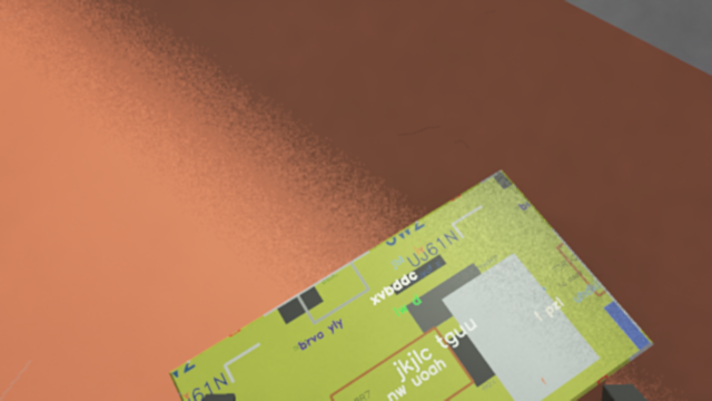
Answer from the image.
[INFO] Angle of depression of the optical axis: 63°
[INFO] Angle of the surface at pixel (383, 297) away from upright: 90°
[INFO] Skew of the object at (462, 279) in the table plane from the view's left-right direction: 32°
